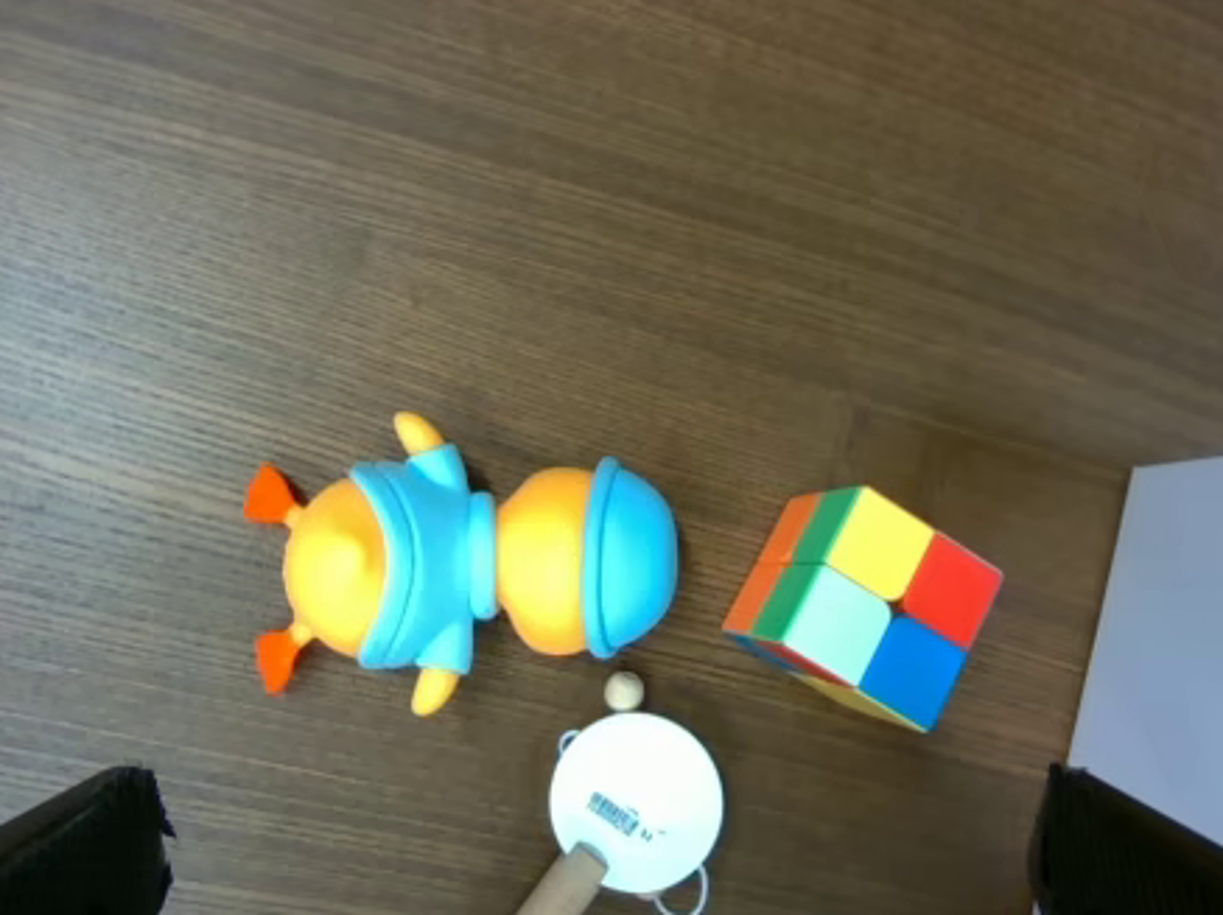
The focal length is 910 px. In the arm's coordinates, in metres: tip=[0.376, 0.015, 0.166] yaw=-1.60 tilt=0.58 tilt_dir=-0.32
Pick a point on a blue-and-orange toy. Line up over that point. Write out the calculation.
Blue-and-orange toy: pixel (412, 555)
Going straight down, the gripper lands at: (486, 663)
Gap right in the picture ~ -0.021 m
Gap up in the picture ~ 0.030 m
Picture right, in the arm's axes = (cos(yaw), sin(yaw)) = (cos(-1.60), sin(-1.60)) = (-0.029, -1.000)
Picture up, in the arm's axes = (-sin(yaw), cos(yaw)) = (1.000, -0.029)
Move = gap right * picture right + gap up * picture up = -0.021 * (-0.029, -1.000) + 0.030 * (1.000, -0.029) = (0.031, 0.020) m
Target = tip + move = (0.376, 0.015) + (0.031, 0.020) = (0.407, 0.035) m
Distance to move = sqrt(0.031**2 + 0.020**2) = 0.037 m
Already lined up (within 0.02 m)? 0.037 >= 0.02, so no
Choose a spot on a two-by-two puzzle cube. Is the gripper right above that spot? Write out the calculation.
Two-by-two puzzle cube: pixel (866, 600)
Going straight down, the gripper lands at: (486, 663)
Gap right in the picture ~ 0.097 m
Gap up in the picture ~ 0.020 m
Picture right, in the arm's axes = (cos(yaw), sin(yaw)) = (cos(-1.60), sin(-1.60)) = (-0.029, -1.000)
Picture up, in the arm's axes = (-sin(yaw), cos(yaw)) = (1.000, -0.029)
Move = gap right * picture right + gap up * picture up = 0.097 * (-0.029, -1.000) + 0.020 * (1.000, -0.029) = (0.017, -0.098) m
Target = tip + move = (0.376, 0.015) + (0.017, -0.098) = (0.393, -0.083) m
Distance to move = sqrt(0.017**2 + (-0.098)**2) = 0.099 m
Lined up (within 0.02 m)? 0.099 >= 0.02, so no
